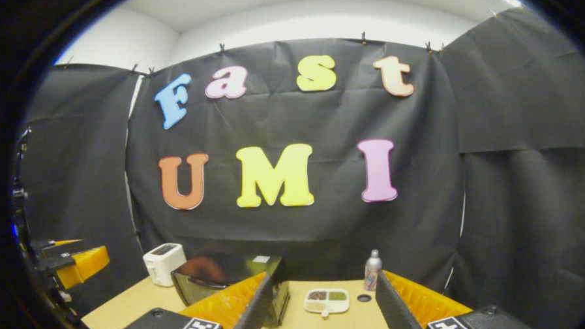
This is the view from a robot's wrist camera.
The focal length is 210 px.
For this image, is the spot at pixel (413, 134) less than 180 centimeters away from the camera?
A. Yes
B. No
A.
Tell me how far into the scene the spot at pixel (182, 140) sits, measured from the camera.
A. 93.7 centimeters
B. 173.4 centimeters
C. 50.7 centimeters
A.
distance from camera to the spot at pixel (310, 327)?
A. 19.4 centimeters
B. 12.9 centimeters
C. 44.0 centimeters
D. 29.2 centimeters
C.
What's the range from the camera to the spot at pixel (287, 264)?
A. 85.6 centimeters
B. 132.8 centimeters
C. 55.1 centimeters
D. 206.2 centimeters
A.
